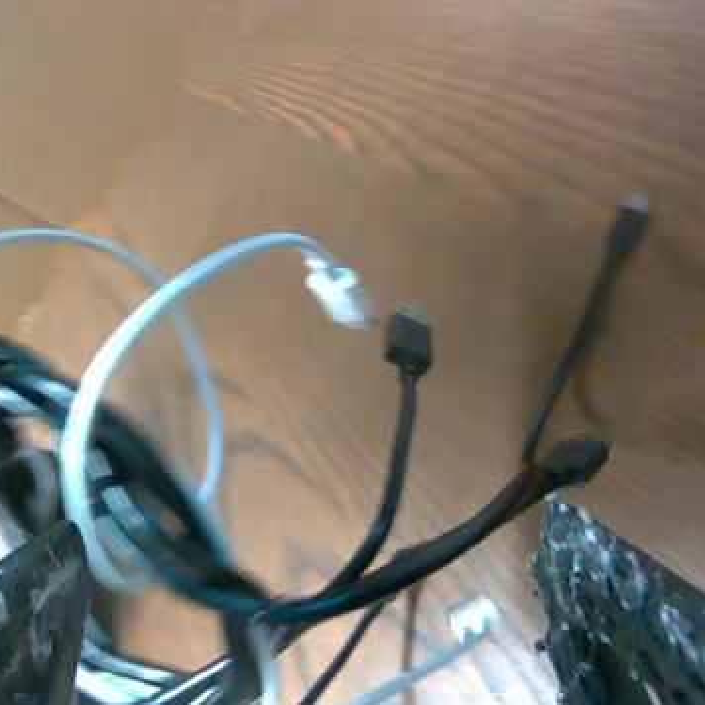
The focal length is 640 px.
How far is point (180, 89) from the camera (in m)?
0.859
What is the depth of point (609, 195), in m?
0.293
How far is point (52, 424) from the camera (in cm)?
13.2
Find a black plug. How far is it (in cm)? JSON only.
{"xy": [408, 333], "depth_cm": 19.8}
